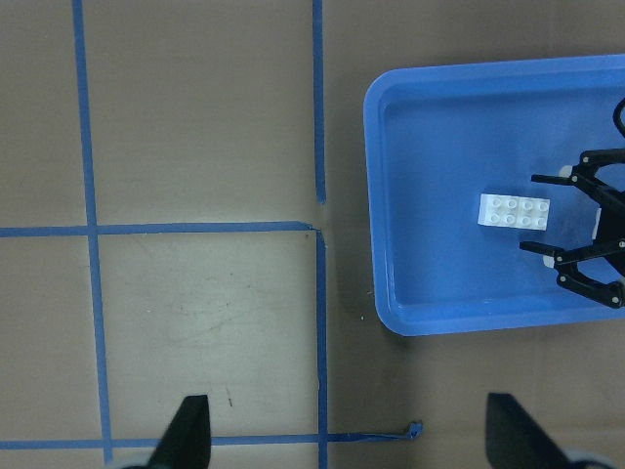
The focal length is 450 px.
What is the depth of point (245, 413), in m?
0.504
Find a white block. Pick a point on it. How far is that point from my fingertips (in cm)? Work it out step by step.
Where the fingertips would meet: pixel (350, 398), depth ≈ 16.0 cm
White block: pixel (500, 210), depth ≈ 46.5 cm
Ahead = object depth - fingertip depth = 46.5 - 16.0 = 30.5 cm
Right of the fingertips ≈ 17.8 cm
Down from the fingertips ≈ -8.4 cm
Distance = sqrt(ahead^2 + right^2 + down^2) = sqrt(30.5^2 + 17.8^2 + (-8.4)^2) = 36.3 cm
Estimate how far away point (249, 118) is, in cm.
46.9
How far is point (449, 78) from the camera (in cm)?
44.0
